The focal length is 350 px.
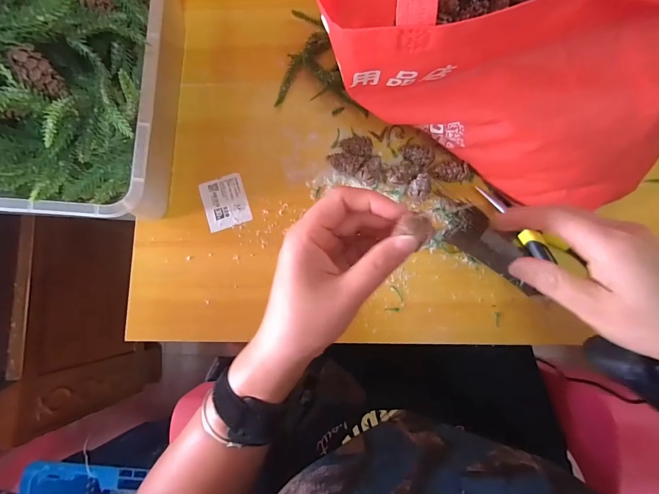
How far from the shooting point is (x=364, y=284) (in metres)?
0.203

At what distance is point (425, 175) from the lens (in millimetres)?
375

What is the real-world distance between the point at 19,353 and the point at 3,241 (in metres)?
0.160

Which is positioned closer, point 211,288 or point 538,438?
point 211,288

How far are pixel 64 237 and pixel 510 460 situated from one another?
69.6 centimetres

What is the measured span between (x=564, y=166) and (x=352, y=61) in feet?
0.699

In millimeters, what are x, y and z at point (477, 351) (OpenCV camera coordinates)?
(196, 138, 470)

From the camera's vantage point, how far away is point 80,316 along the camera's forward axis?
0.627 metres

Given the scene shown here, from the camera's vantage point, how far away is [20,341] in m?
0.499

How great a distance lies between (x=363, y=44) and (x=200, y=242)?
0.267 meters

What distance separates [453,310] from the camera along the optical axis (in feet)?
1.227

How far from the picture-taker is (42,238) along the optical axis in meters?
0.547

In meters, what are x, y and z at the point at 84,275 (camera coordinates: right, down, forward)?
(-0.448, 0.053, 0.648)

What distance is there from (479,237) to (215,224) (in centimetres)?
28.3

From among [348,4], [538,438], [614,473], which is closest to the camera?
[348,4]

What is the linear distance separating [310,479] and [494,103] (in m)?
0.308

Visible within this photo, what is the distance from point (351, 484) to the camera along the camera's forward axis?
20.7cm

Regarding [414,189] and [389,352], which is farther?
[389,352]

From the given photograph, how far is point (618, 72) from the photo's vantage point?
28.2 centimetres

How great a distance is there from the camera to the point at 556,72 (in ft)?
0.926

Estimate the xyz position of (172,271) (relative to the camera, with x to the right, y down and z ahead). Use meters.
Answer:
(-0.172, 0.027, 0.388)

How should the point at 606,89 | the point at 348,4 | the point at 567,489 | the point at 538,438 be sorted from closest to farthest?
the point at 567,489 < the point at 348,4 < the point at 606,89 < the point at 538,438

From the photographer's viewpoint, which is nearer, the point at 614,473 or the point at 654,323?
the point at 654,323
